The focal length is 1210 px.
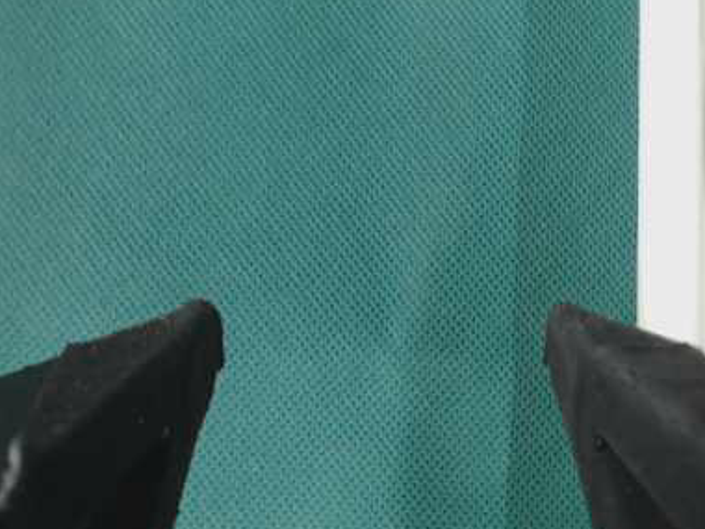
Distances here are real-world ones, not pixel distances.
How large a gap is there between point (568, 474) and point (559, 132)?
6.7 cm

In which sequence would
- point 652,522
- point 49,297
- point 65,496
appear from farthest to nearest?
1. point 49,297
2. point 652,522
3. point 65,496

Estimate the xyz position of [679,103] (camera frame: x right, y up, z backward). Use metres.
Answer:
(0.054, 0.027, -0.197)

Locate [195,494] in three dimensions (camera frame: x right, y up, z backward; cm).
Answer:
(-2.8, -4.2, -21.9)

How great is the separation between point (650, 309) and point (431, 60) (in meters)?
0.073

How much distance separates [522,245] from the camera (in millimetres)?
233

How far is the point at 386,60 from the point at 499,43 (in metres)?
0.023

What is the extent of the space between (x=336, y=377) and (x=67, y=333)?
50 mm

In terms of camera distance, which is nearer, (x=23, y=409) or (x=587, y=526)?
(x=23, y=409)

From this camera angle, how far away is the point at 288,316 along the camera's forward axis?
226 millimetres

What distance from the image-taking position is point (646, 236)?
0.640ft

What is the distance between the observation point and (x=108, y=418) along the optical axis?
0.368 feet

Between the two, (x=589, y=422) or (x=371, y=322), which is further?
(x=371, y=322)

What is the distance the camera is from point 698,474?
0.324 ft

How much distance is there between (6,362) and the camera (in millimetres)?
220

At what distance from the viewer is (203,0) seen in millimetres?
237

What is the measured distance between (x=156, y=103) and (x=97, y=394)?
0.421ft

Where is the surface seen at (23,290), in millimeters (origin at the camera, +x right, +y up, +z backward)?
(-60, -5, -223)

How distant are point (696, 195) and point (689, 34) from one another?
2.7 cm

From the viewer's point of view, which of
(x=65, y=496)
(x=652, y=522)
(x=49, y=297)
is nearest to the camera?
(x=65, y=496)

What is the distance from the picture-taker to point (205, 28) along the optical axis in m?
0.236

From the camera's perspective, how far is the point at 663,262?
7.67 inches
